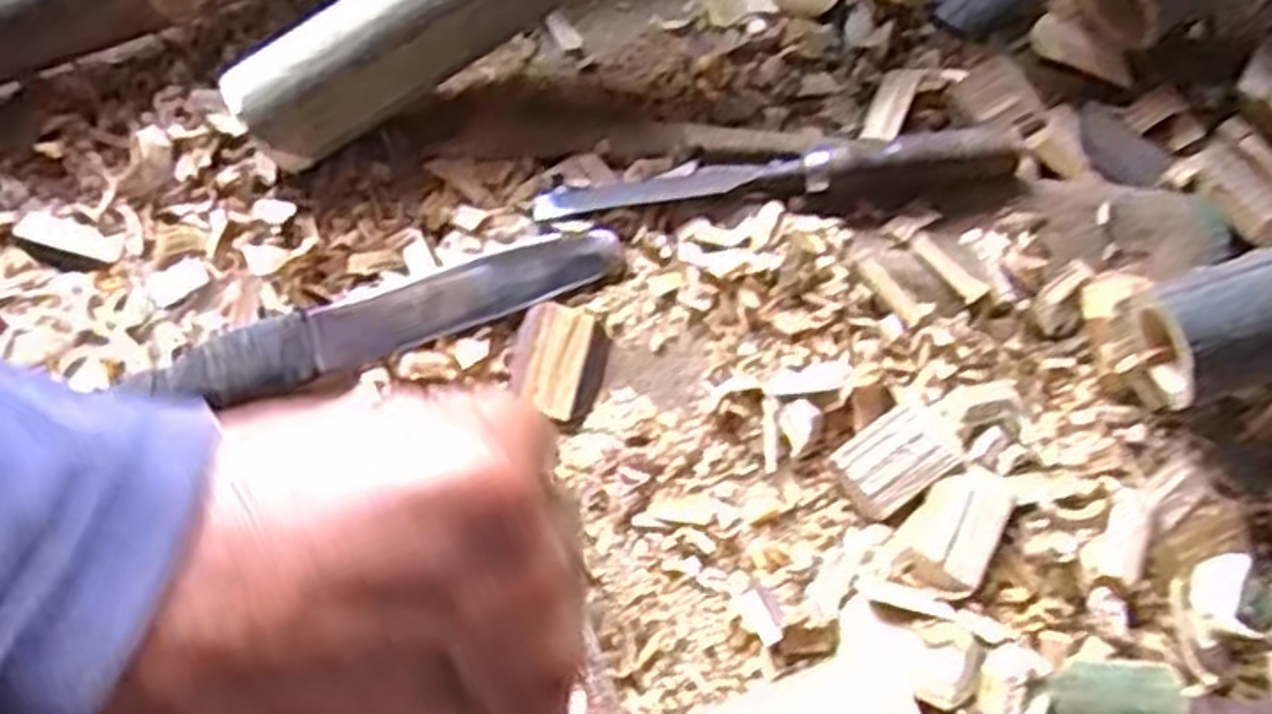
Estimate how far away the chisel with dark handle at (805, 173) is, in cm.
55.7
